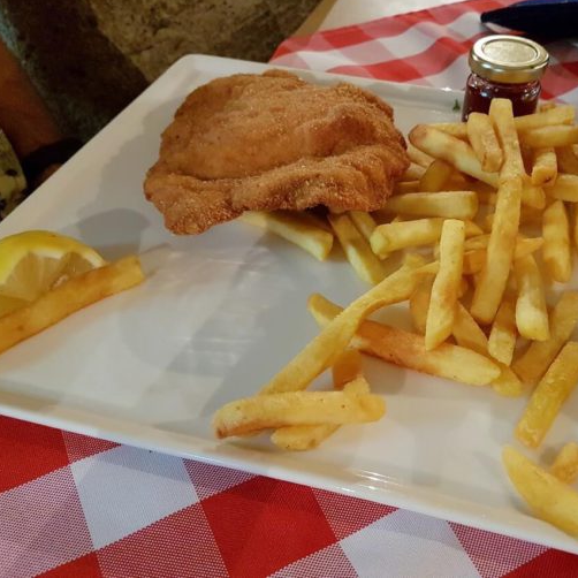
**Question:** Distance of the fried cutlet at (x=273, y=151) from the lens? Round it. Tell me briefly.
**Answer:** Roughly 49 centimeters.

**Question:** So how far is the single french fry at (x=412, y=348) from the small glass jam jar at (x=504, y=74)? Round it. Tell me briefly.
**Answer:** About 19 centimeters, straight-line.

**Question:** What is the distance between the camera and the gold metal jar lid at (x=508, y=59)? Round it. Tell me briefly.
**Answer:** The gold metal jar lid at (x=508, y=59) sits about 53 centimeters away.

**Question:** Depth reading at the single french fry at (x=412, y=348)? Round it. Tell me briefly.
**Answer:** Estimated at 42 centimeters.

